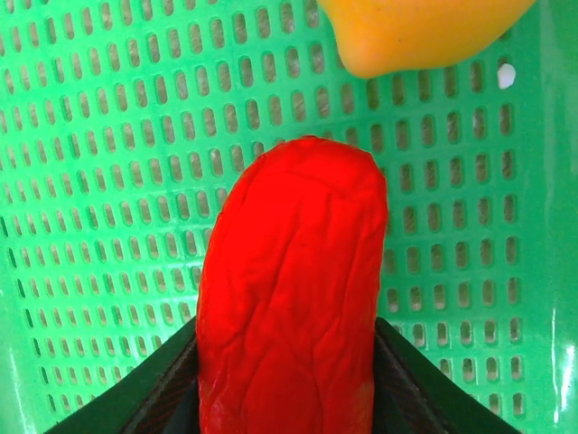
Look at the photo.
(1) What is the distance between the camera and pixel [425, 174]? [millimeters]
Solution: About 96 mm.
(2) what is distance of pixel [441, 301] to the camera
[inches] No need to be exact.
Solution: About 4 in.
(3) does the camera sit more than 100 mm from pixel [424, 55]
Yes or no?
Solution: No.
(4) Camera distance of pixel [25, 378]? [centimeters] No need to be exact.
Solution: About 14 cm.
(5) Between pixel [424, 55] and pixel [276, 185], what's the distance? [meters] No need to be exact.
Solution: About 0.04 m.
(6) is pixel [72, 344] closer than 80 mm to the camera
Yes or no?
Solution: No.
